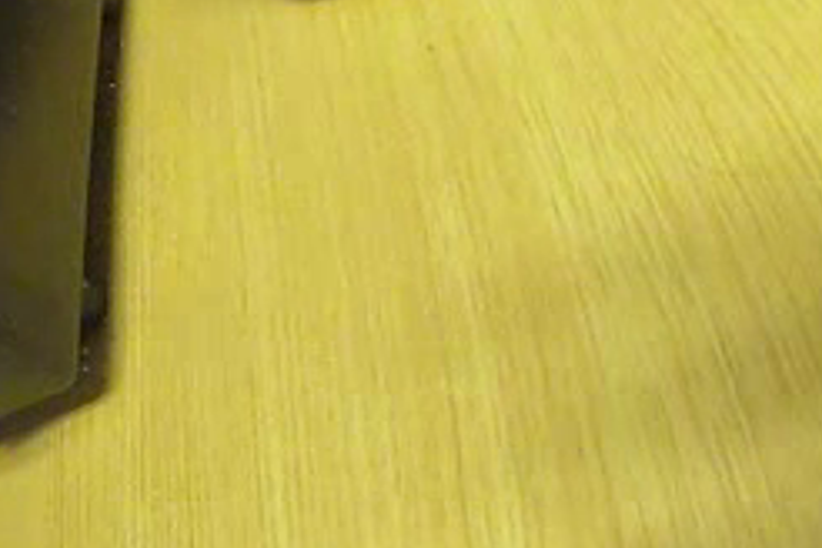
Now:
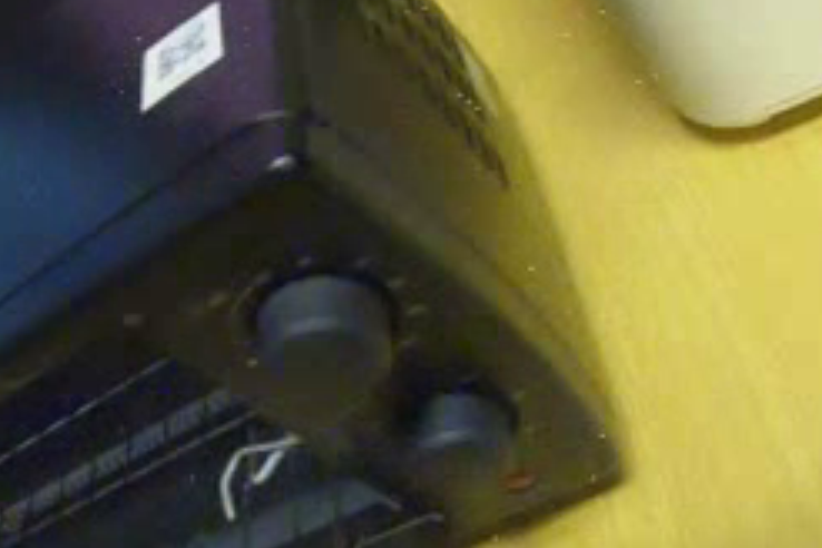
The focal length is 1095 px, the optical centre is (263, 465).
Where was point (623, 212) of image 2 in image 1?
[191, 77]
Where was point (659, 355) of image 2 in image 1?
[174, 246]
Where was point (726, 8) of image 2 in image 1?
out of view
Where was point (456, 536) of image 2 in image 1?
out of view
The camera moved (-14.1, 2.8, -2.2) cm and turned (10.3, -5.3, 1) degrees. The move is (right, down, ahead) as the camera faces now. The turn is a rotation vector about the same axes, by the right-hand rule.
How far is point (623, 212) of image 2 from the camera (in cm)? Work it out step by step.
Same point in image 1: (191, 77)
Lens distortion: too large to triangulate
Estimated depth ≈ 41.8 cm
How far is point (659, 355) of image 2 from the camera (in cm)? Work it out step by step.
Same point in image 1: (174, 246)
Lens distortion: too large to triangulate
Estimated depth ≈ 37.5 cm
